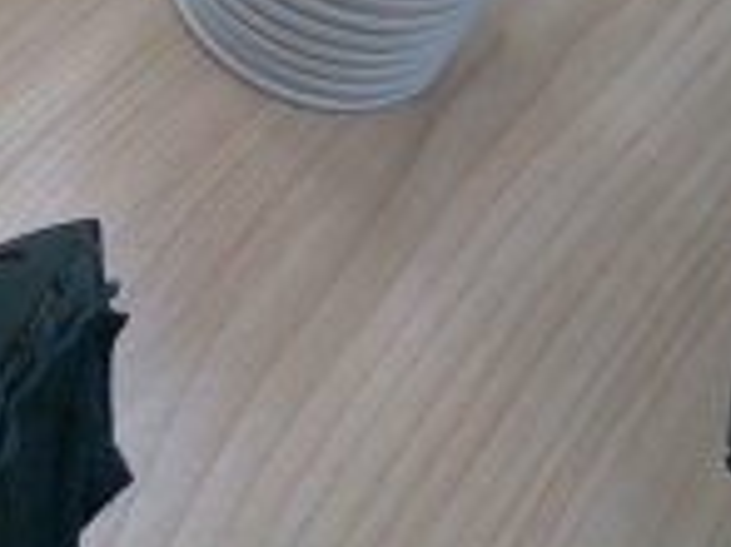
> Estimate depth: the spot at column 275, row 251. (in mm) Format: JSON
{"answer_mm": 218}
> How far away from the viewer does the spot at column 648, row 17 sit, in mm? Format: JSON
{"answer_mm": 297}
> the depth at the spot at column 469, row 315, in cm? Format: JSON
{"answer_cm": 22.6}
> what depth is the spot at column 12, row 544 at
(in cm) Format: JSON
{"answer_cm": 7.5}
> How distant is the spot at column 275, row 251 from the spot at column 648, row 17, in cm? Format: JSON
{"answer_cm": 14.0}
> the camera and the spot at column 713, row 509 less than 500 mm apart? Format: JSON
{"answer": true}
